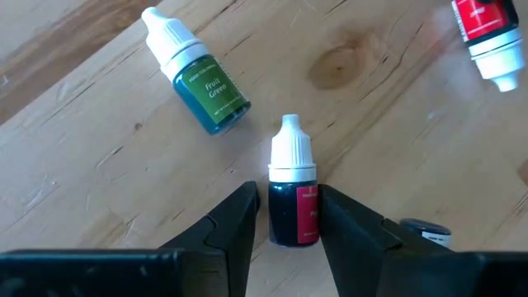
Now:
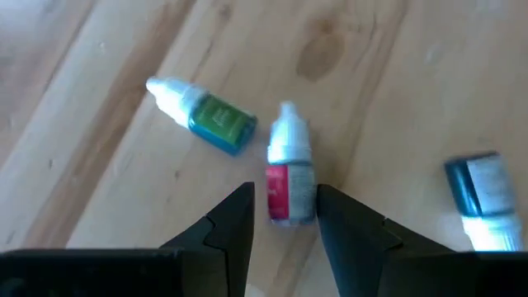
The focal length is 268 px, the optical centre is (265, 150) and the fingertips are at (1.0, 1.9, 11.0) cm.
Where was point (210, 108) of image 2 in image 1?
[207, 74]
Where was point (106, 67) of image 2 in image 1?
out of view
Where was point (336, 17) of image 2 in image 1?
[367, 36]
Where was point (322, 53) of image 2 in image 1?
[339, 67]
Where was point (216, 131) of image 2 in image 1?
[204, 102]
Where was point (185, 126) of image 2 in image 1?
[168, 78]
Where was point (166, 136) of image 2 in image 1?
[141, 79]
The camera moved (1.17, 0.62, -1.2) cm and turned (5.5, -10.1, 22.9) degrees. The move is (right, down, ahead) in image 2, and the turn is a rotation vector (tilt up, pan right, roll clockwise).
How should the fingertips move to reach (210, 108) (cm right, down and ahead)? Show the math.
In image 1: (207, 74)
Lens distortion: small
Without the rotation = (207, 74) rotated by (-5.5, 10.1, -22.9) degrees = (236, 120)
Shift in x = 236 - 210 = 26 px
Pixels from centre = 236 - 265 = -29 px
Depth = (focal length · move right - pixels from centre · move ahead) / shift = (268 · 1.17 - (-29) · (-1.2)) / 26 = (313.56 - 34.8) / 26 = 278.76 / 26 = 10.7 cm
Right of the camera = (x - centre x) · depth / focal length = (210 - 265) · 10.7 / 268 = -2.2 cm
Down from the camera = (y - centre y) · depth / focal length = (108 - 150) · 10.7 / 268 = -1.7 cm
Offset = (right, down, depth) - fingertips = (-2.2, -1.7, 10.7) - (1.0, 1.9, 11.0) = (-3.2, -3.6, -0.3) cm
Between the fingers? no
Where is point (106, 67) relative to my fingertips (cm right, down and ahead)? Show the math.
In image 1: out of view, so can't triangulate
Depth by eye ≈ 12.7 cm
Right of the camera ≈ -7.7 cm
Down from the camera ≈ -4.0 cm
Offset = (right, down, depth) - fingertips = (-7.7, -4.0, 12.7) - (1.0, 1.9, 11.0) = (-8.7, -5.9, 1.7) cm
Between the fingers? no
